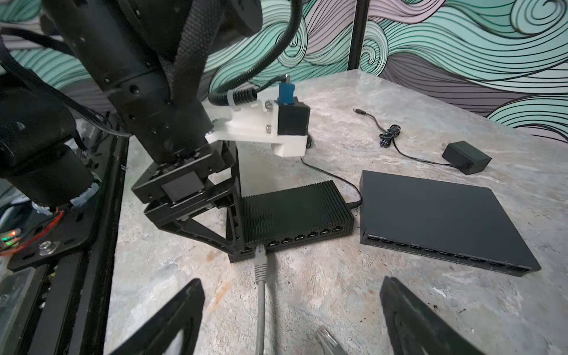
(1) Is rightward gripper motion going to take it away from the plug seen at 261,261?
Solution: Yes.
(2) After the gripper moves 18 cm in its pointing direction, are the fingertips beyond the point level with the switch seen at 295,212?
Solution: Yes.
(3) Will the fingertips stop short of the plug seen at 261,261 if the gripper is pushed forward 6 cm?
Solution: Yes.
